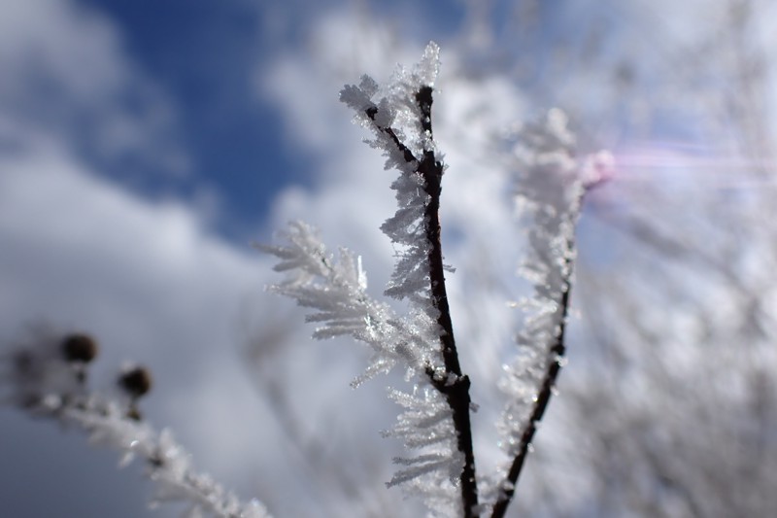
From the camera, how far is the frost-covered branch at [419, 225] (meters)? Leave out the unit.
0.163
